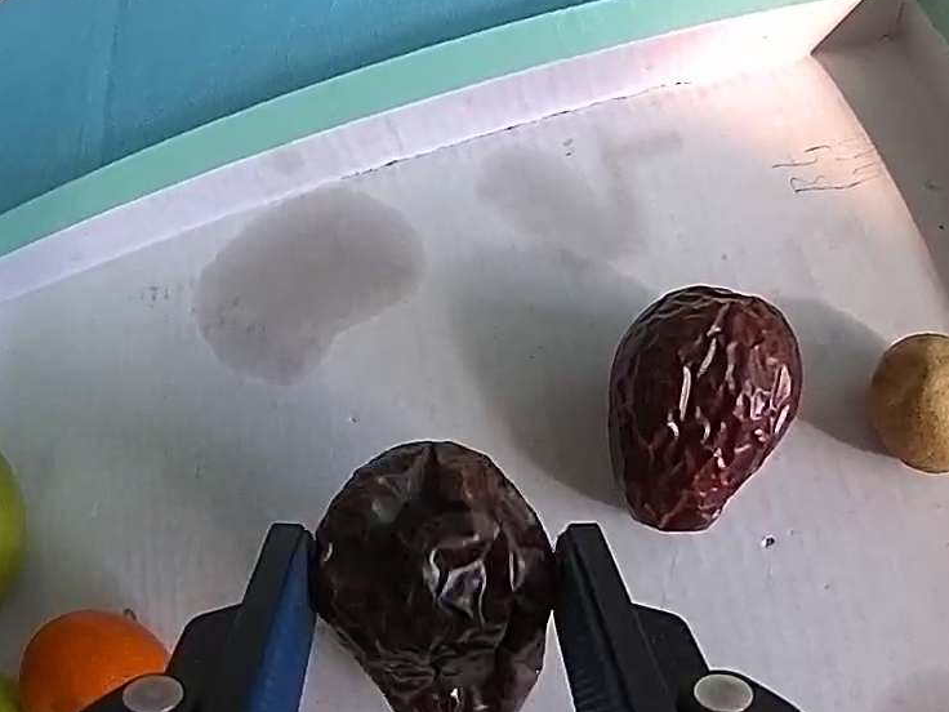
> If you stood opposite the camera facing the lens, which side is the orange at (x=84, y=653) on, left or right? Answer in JSON.
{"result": "right"}
> If a tracker's offset is estimated x minus true x (rightward positive), and it put the estimate on the wrinkly dark date at (x=435, y=577) when the truth was the orange at (x=84, y=653), is the offset positive or negative? Answer in JSON.
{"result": "positive"}
